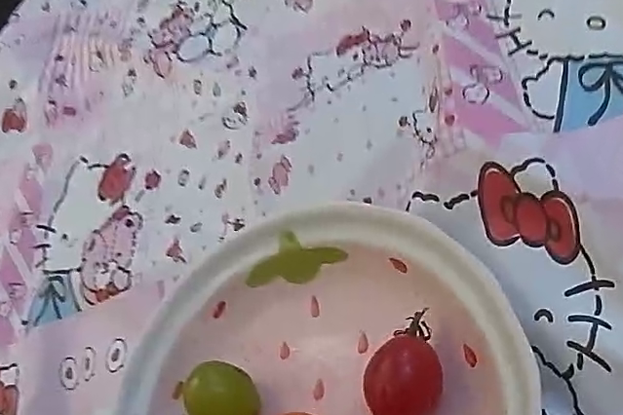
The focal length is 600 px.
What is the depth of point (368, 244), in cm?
24.9
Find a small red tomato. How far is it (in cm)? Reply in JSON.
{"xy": [403, 379], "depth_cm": 21.1}
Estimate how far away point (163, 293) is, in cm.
29.2
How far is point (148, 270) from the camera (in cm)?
29.8
